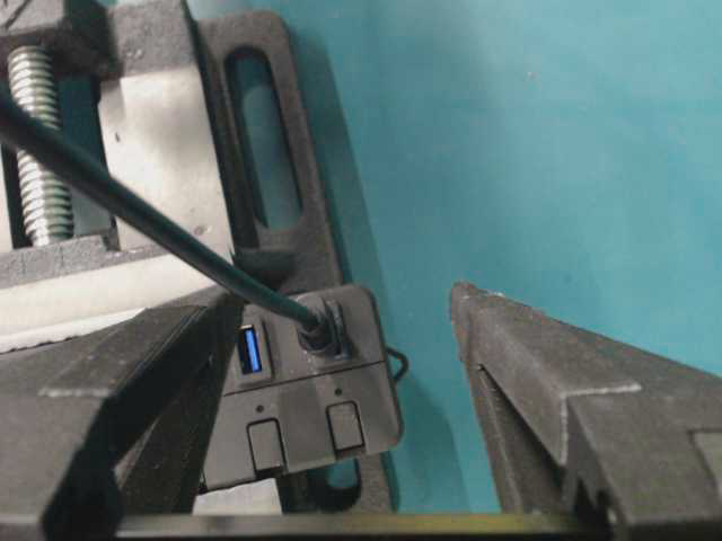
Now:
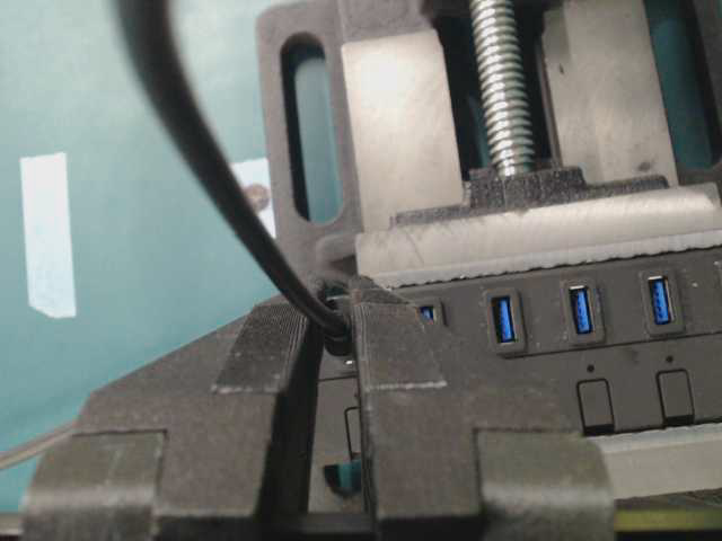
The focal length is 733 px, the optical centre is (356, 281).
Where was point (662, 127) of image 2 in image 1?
[217, 191]
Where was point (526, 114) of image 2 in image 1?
[62, 184]
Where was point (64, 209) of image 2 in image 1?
out of view
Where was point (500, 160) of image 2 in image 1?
[32, 231]
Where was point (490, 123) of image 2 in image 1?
[24, 193]
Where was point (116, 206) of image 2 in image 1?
out of view
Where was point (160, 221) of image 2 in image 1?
out of view
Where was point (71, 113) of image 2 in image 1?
out of view
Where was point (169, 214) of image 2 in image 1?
out of view
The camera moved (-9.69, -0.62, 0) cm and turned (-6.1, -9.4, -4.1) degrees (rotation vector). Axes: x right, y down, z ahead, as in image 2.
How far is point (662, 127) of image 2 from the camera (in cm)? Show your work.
Match in image 1: (217, 191)
Lens distortion: small
With the camera's turn undone = (217, 191) rotated by (6.1, 9.4, 4.1) degrees = (347, 107)
Disparity in x = 347 − 662 = -315 px
Pixels from centre = 347 − 356 = -9 px
Depth = (focal length × move right − pixels from centre × move ahead) ÷ disparity = (733 × (-9.69) − (-9) × 0) ÷ (-315) = (-7102.77 − 0) ÷ (-315) = -7102.77 ÷ (-315) = 22.5 cm
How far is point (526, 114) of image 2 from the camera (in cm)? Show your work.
Match in image 1: (62, 184)
Lens distortion: small
With the camera's turn undone = (62, 184) rotated by (6.1, 9.4, 4.1) degrees = (200, 94)
Disparity in x = 200 − 526 = -326 px
Pixels from centre = 200 − 356 = -156 px
Depth = (focal length × move right − pixels from centre × move ahead) ÷ disparity = (733 × (-9.69) − (-156) × 0) ÷ (-326) = (-7102.77 − 0) ÷ (-326) = -7102.77 ÷ (-326) = 21.8 cm
